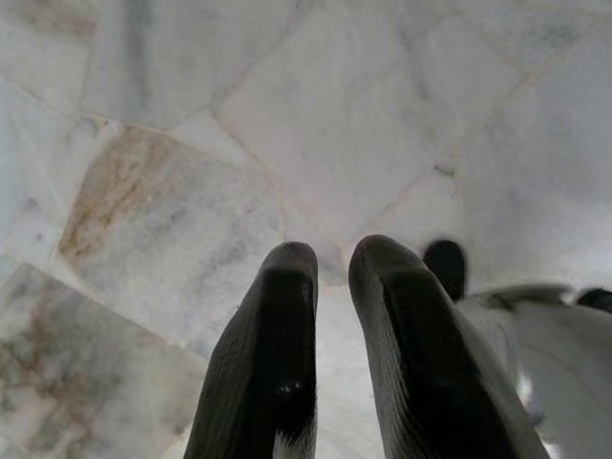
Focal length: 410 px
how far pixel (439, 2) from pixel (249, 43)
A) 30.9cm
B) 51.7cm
A) 30.9cm
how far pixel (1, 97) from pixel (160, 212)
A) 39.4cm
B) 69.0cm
A) 39.4cm
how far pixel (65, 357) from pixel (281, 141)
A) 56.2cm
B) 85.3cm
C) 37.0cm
A) 56.2cm
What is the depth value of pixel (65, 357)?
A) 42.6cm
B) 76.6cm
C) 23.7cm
B) 76.6cm
